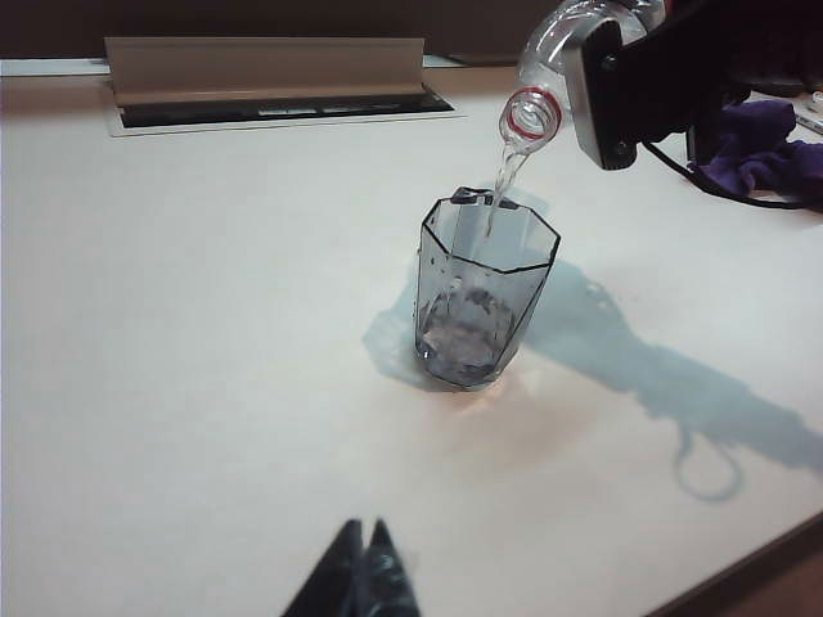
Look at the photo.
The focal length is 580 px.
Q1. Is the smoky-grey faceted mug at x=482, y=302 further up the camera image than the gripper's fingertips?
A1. yes

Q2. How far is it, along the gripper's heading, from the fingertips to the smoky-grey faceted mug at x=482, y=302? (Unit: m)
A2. about 0.229m

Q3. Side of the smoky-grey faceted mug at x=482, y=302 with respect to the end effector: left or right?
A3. right

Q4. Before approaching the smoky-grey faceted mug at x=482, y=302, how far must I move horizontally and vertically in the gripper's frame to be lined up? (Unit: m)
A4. 0.042m right; 0.078m down

